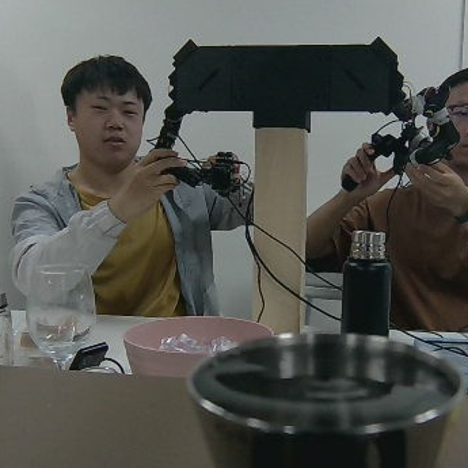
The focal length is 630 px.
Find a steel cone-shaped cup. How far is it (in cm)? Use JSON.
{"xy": [341, 459], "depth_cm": 16.7}
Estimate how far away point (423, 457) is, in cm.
19.9
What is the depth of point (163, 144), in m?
1.28
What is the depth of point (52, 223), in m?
1.41
